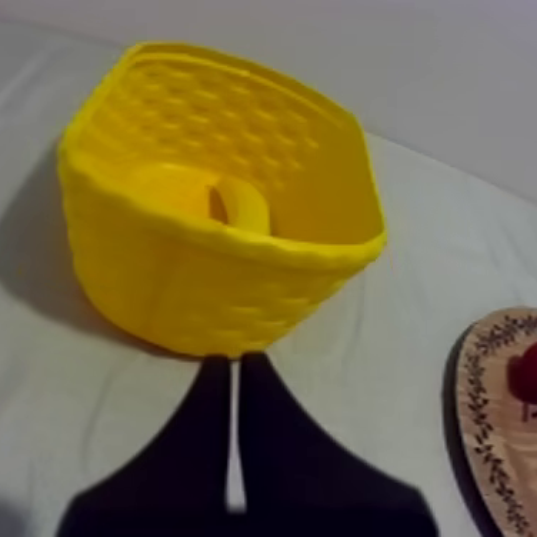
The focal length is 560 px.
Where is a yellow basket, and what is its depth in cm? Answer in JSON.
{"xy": [194, 122], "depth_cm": 47.2}
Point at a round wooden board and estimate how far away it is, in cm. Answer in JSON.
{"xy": [534, 457], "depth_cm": 37.3}
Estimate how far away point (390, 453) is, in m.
0.35
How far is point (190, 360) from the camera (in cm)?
36.1
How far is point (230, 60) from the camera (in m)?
0.44
